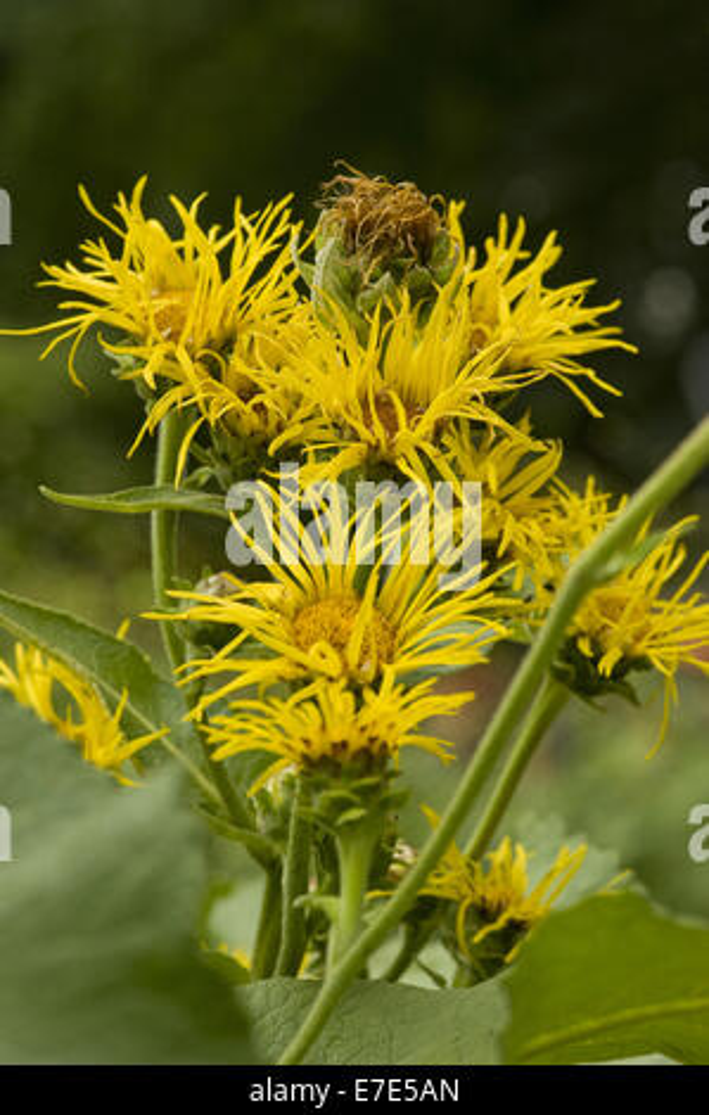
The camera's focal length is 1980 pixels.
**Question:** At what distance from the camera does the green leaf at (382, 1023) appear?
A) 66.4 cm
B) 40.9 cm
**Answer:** B) 40.9 cm

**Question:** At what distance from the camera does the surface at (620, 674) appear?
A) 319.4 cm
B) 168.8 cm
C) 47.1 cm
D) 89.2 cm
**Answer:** C) 47.1 cm

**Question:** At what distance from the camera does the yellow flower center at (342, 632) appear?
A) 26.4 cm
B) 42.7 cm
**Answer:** B) 42.7 cm

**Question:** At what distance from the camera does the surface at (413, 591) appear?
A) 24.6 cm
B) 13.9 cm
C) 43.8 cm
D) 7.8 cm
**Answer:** C) 43.8 cm

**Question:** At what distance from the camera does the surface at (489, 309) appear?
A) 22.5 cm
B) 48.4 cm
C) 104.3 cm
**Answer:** B) 48.4 cm

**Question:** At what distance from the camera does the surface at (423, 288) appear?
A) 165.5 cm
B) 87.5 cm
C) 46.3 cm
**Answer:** C) 46.3 cm

